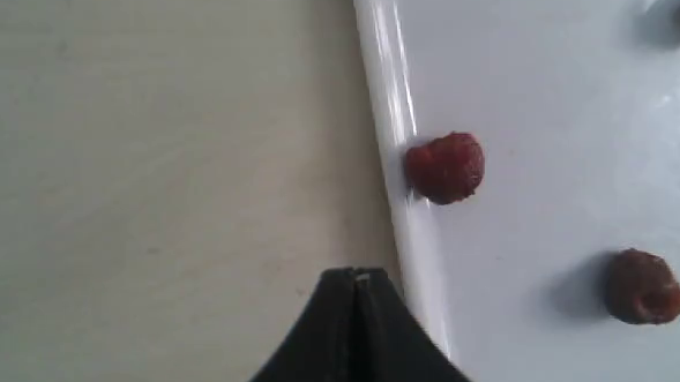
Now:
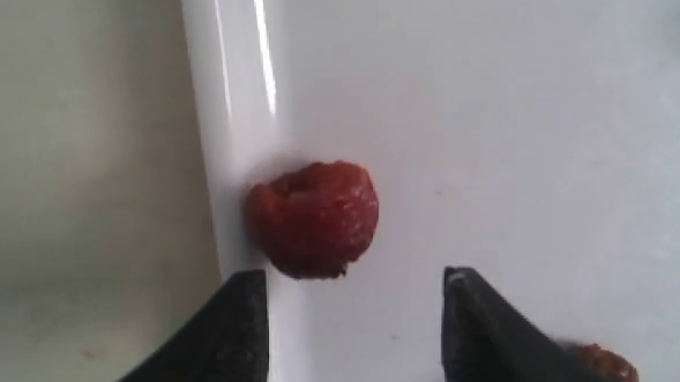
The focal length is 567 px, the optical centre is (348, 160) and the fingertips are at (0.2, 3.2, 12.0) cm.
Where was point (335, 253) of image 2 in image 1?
[461, 186]
